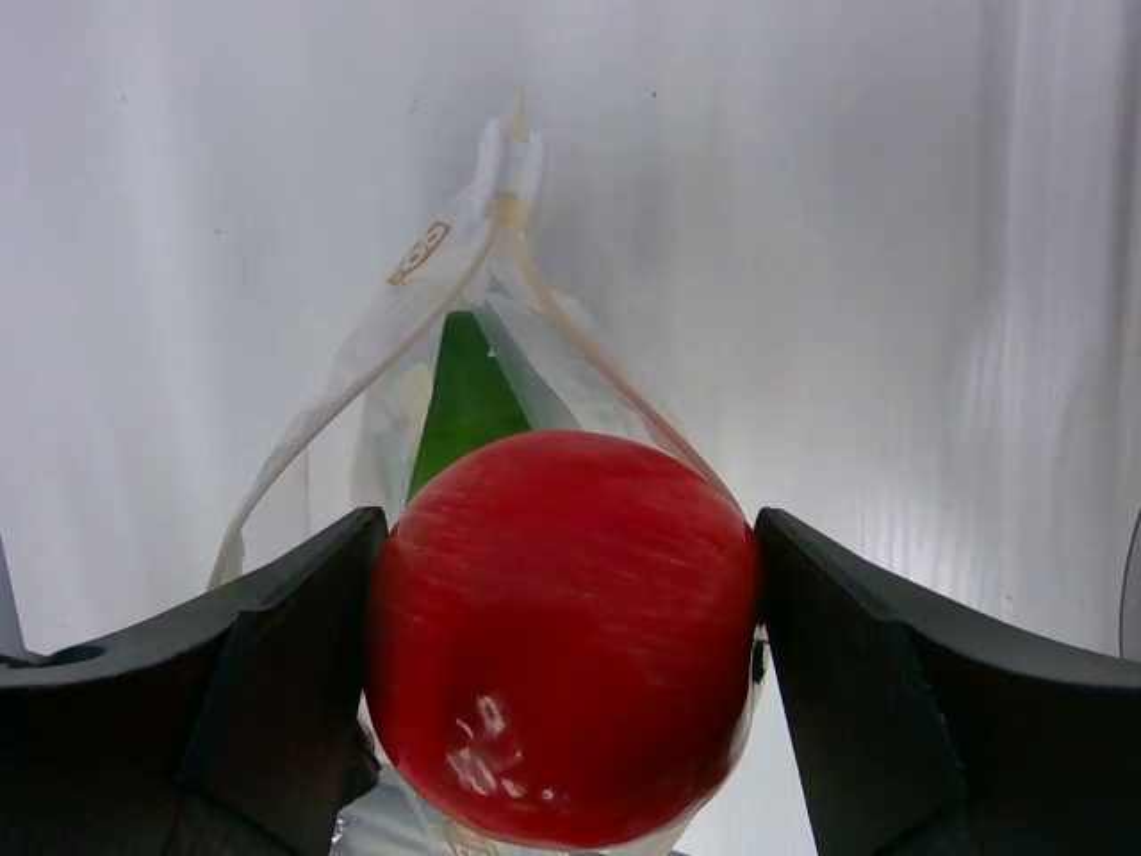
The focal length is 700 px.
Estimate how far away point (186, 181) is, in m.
0.42
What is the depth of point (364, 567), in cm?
12.9
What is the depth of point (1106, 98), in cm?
23.7
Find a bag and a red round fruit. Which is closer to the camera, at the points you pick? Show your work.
Bag: at (346, 450), depth ~ 41.2 cm
Red round fruit: at (564, 592), depth ~ 10.7 cm
Depths: 10.7 < 41.2
Closer to the camera: red round fruit
